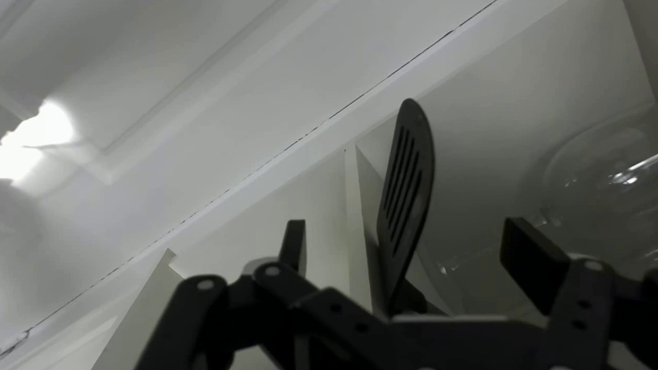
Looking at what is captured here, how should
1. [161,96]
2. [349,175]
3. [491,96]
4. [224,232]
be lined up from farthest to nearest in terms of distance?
[161,96] > [224,232] > [491,96] > [349,175]

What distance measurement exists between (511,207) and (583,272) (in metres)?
0.266

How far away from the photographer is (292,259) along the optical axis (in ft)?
0.414

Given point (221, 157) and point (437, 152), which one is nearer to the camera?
point (437, 152)

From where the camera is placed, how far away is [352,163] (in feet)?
1.033

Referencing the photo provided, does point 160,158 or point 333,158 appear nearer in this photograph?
point 333,158

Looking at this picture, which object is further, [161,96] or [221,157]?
[221,157]

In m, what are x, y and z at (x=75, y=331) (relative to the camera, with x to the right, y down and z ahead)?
(-0.303, 0.175, 0.458)

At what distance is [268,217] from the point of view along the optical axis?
15.51 inches

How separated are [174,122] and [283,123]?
151 mm

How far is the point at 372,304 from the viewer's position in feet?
0.564

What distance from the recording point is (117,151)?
0.549m

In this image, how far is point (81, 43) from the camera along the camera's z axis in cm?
47.4

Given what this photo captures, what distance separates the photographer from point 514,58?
1.021 ft

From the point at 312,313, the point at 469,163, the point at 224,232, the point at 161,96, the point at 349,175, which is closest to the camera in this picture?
the point at 312,313

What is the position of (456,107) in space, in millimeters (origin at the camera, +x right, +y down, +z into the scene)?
(110, -67, 330)

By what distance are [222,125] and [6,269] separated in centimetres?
47.2

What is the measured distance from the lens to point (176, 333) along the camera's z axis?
90 millimetres

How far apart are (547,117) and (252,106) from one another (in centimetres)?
35.9

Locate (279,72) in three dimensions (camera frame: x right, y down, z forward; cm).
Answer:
(-6.6, -14.8, 50.5)

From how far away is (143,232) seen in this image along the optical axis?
0.627 metres

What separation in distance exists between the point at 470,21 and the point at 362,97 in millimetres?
163

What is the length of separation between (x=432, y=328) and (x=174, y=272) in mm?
392
